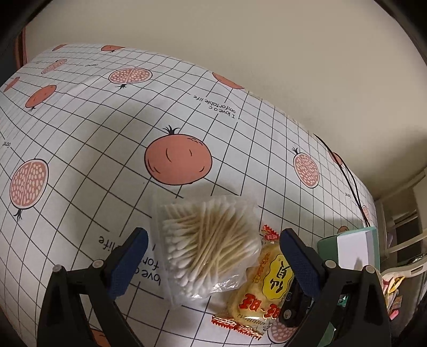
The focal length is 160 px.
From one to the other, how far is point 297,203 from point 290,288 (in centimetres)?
11.1

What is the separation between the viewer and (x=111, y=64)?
0.660 feet

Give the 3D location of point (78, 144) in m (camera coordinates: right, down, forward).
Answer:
(-0.145, -0.042, 0.129)

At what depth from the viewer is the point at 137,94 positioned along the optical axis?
0.605ft

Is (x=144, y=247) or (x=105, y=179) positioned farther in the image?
(x=105, y=179)

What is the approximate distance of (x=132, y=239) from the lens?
0.087 m

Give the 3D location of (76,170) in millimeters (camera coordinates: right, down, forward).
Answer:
(-133, -13, 119)

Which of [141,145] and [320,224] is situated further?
[320,224]

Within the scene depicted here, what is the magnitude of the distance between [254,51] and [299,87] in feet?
0.393

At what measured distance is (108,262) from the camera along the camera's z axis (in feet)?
0.211

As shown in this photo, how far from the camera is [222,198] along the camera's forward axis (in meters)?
0.133

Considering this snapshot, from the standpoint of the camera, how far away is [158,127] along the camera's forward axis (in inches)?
6.76

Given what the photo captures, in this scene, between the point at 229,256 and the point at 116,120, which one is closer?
the point at 229,256

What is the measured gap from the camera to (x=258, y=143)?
215 millimetres

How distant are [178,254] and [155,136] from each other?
123 millimetres

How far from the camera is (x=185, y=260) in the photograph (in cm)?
10.3

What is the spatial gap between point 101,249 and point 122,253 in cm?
5.3
